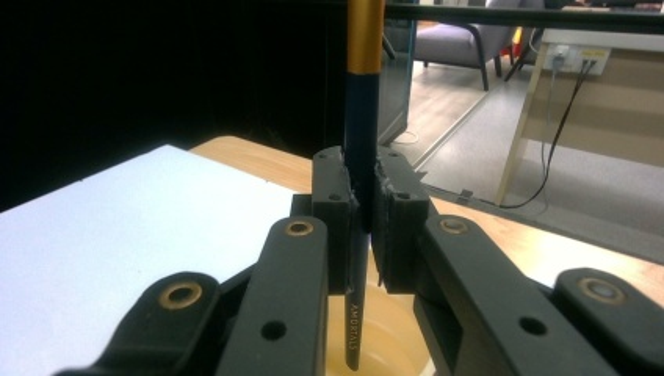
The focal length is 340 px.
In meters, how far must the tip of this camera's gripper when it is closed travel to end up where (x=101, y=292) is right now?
0.266

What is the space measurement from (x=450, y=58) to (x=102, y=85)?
2895mm

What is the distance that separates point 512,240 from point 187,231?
330 mm

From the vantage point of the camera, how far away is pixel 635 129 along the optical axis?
3.645ft

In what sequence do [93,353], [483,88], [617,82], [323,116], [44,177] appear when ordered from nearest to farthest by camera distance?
[93,353], [44,177], [617,82], [323,116], [483,88]

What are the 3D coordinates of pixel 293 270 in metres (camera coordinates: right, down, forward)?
(-0.007, 0.015, 0.061)

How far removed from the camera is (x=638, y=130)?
110.7cm

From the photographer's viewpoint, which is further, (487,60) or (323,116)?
(487,60)

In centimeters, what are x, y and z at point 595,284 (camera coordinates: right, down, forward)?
(4.7, 1.7, 6.0)

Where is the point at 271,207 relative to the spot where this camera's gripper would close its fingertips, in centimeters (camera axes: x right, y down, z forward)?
(-7.3, 1.5, 25.7)

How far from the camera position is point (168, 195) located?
391mm

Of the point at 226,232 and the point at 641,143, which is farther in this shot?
the point at 641,143

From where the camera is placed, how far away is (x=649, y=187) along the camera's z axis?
1.631 m

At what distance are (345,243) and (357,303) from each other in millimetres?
42

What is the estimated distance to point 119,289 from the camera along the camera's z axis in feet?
0.908

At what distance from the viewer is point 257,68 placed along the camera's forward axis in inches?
45.75

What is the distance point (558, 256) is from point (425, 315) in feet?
1.056

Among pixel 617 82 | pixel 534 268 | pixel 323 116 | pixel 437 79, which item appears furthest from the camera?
pixel 437 79

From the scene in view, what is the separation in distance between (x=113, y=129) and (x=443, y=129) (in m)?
1.937

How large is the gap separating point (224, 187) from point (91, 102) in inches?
22.13

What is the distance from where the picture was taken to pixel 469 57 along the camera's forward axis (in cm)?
294.3

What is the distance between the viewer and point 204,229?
339 mm

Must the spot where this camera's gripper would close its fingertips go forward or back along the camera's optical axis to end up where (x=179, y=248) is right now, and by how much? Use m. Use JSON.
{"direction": "forward", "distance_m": 0.204}

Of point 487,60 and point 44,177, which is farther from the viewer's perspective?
point 487,60

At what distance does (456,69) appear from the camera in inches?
140.71

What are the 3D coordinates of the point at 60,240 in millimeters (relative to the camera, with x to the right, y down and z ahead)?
(-264, 51, 328)

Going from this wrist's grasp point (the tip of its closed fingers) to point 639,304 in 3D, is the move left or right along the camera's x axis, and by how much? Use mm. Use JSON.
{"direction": "right", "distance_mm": 42}
